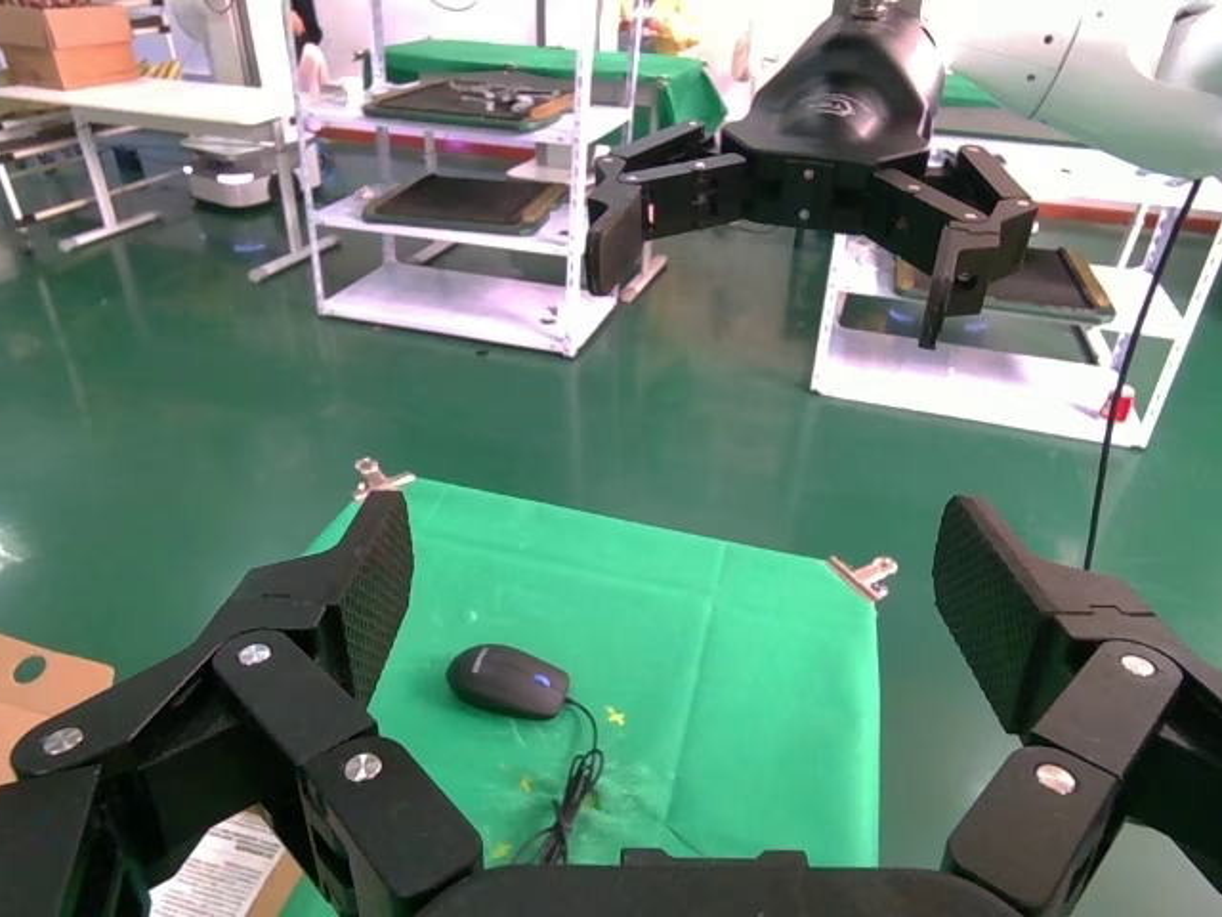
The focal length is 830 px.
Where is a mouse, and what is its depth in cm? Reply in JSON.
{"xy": [505, 682], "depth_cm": 69.1}
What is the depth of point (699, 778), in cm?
65.4
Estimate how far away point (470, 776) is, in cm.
63.7
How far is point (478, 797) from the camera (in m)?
0.622
